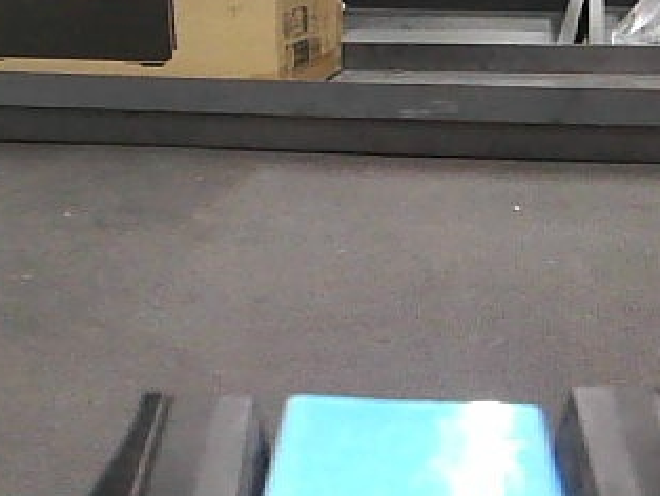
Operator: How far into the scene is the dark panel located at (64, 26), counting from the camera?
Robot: The dark panel located at (64, 26) sits about 107.0 cm away.
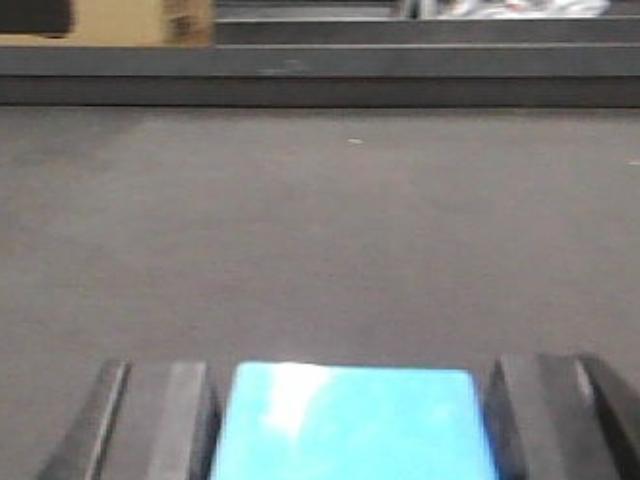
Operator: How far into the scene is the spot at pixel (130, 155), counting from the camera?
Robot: The spot at pixel (130, 155) sits about 103.2 cm away.
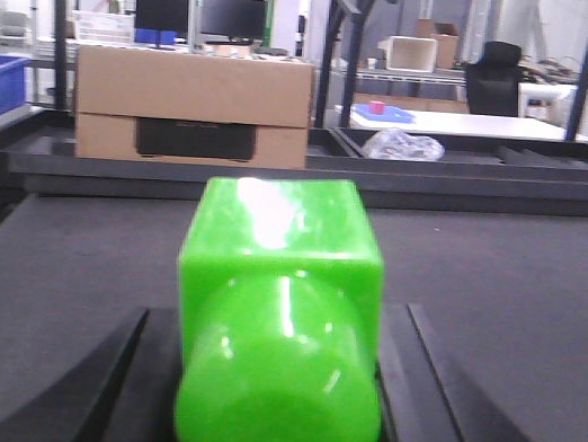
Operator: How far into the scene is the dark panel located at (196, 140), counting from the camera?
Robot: The dark panel located at (196, 140) sits about 108.0 cm away.
